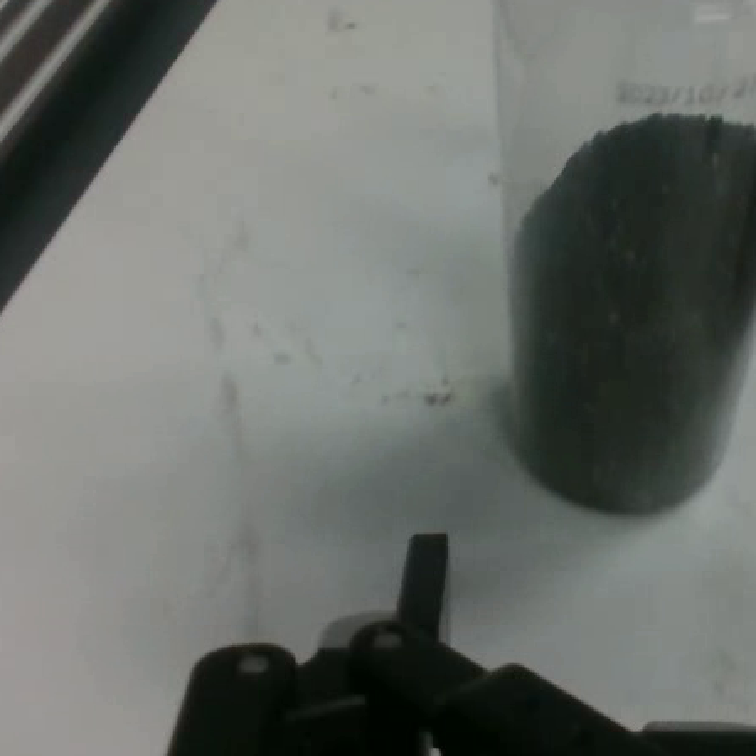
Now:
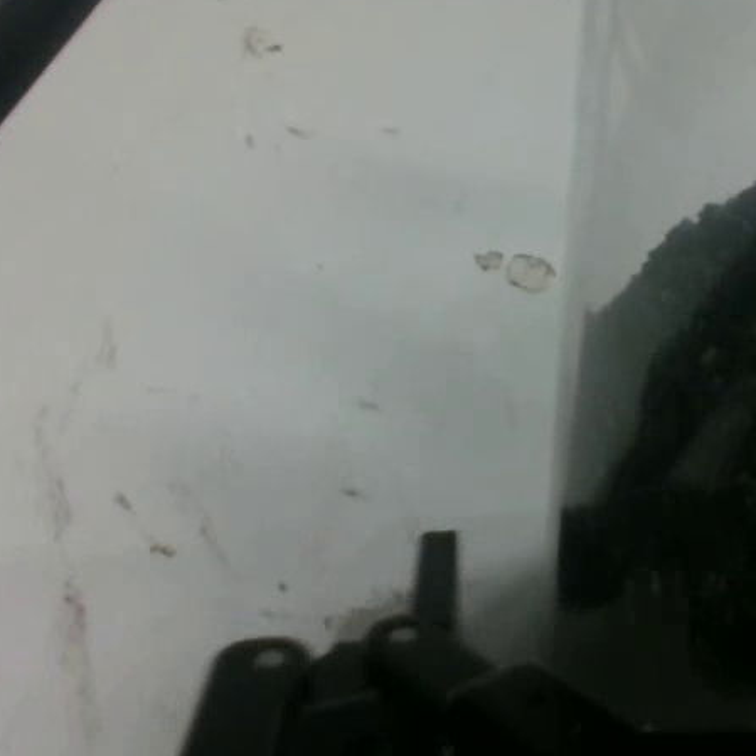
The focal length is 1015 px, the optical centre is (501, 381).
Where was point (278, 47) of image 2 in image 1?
[352, 25]
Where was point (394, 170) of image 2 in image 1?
[434, 117]
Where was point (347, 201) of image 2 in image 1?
[400, 138]
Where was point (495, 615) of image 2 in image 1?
[488, 398]
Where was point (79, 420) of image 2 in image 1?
[226, 281]
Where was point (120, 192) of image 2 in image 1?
[244, 133]
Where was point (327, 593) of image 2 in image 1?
[384, 384]
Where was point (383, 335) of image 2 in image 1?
[422, 230]
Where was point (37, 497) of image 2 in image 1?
[202, 327]
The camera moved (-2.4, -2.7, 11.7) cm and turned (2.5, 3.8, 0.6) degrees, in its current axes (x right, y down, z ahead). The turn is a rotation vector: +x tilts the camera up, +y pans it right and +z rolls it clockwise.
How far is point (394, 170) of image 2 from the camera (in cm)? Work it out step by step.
In image 1: (434, 117)
Lens distortion: small
Corrected for the turn = (434, 117) rotated by (-2.5, -3.8, -0.6) degrees = (365, 163)
Disparity in x = 365 − 394 = -29 px
Pixels from centre = 365 − 501 = -136 px
Depth = (focal length × move right − pixels from centre × move ahead) ÷ disparity = (1015 × (-2.4) − (-136) × 11.7) ÷ (-29) = (-2436 − (-1591.2)) ÷ (-29) = -844.8 ÷ (-29) = 29.1 cm
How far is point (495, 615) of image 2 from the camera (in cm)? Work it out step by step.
In image 1: (488, 398)
Lens distortion: small
Corrected for the turn = (488, 398) rotated by (-2.5, -3.8, -0.6) degrees = (421, 443)
Disparity in y = 443 − 615 = -172 px
Pixels from centre = 443 − 381 = 62 px
Depth = (focal length × move down − pixels from centre × move ahead) ÷ disparity = (1015 × (-2.7) − 62 × 11.7) ÷ (-172) = (-2740.5 − 725.4) ÷ (-172) = -3465.9 ÷ (-172) = 20.2 cm
